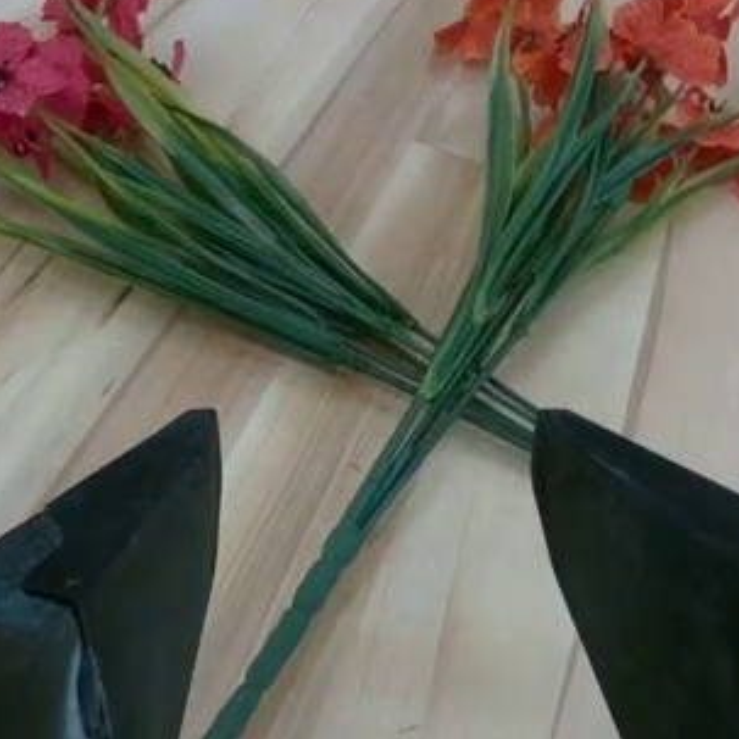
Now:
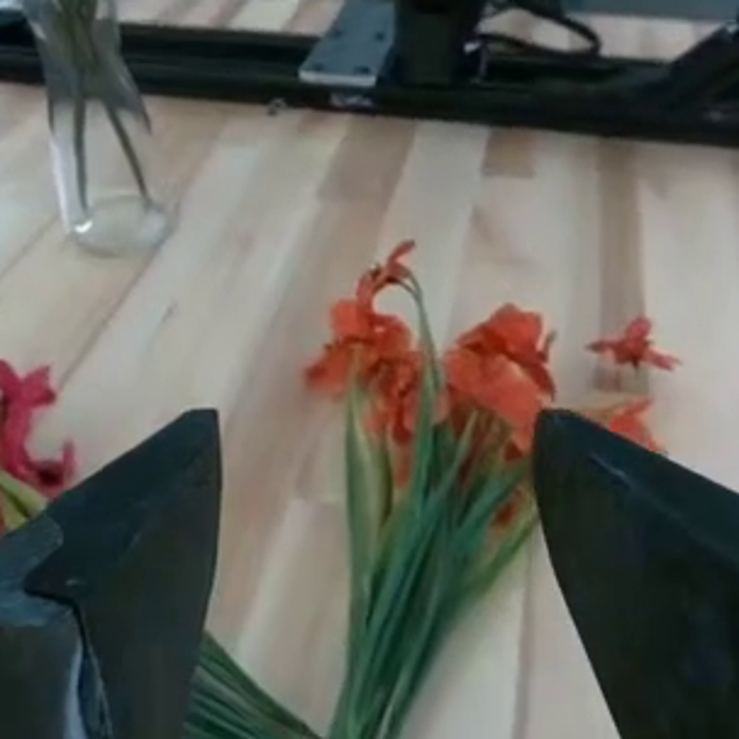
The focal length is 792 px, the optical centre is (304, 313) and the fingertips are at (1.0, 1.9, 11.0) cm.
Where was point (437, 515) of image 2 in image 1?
[587, 153]
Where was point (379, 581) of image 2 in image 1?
[517, 199]
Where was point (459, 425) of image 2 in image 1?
[628, 66]
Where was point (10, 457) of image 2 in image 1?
[121, 25]
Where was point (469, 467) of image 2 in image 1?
[625, 123]
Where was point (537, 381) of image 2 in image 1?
[715, 50]
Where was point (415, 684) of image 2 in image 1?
[543, 301]
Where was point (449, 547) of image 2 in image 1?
[596, 187]
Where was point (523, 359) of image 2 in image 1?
[702, 24]
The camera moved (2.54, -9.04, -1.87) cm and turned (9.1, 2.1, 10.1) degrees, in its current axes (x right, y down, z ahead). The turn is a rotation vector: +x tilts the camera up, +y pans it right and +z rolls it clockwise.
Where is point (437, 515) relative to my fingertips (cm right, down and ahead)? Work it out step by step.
Match in image 1: (587, 153)
Lens distortion: small
Without the rotation = (587, 153) rotated by (-9.1, -2.1, -10.1) degrees = (528, 239)
Disparity in y = 239 - 515 = -276 px
Pixels from centre = 239 - 313 = -74 px
Depth = (focal length × move down - pixels from centre × move ahead) / disparity = (792 × (-9.04) - (-74) × (-1.87)) / (-276) = (-7159.68 - 138.38) / (-276) = -7298.06 / (-276) = 26.4 cm
Right of the camera = (x - centre x) × depth / focal length = (437 - 304) × 26.4 / 792 = 4.4 cm
Down from the camera = (y - centre y) × depth / focal length = (515 - 313) × 26.4 / 792 = 6.7 cm
Offset = (right, down, depth) - fingertips = (4.4, 6.7, 26.4) - (1.0, 1.9, 11.0) = (3.4, 4.8, 15.4) cm
Would closing now pinch that exact spot? no
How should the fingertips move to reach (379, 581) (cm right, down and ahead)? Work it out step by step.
Match in image 1: (517, 199)
Lens distortion: small
Without the rotation = (517, 199) rotated by (-9.1, -2.1, -10.1) degrees = (472, 293)
Disparity in y = 293 - 581 = -288 px
Pixels from centre = 293 - 313 = -20 px
Depth = (focal length × move down - pixels from centre × move ahead) / disparity = (792 × (-9.04) - (-20) × (-1.87)) / (-288) = (-7159.68 - 37.4) / (-288) = -7197.08 / (-288) = 25.0 cm
Right of the camera = (x - centre x) × depth / focal length = (379 - 304) × 25.0 / 792 = 2.4 cm
Down from the camera = (y - centre y) × depth / focal length = (581 - 313) × 25.0 / 792 = 8.5 cm
Offset = (right, down, depth) - fingertips = (2.4, 8.5, 25.0) - (1.0, 1.9, 11.0) = (1.4, 6.6, 14.0) cm
Would closing now pinch that exact spot? no
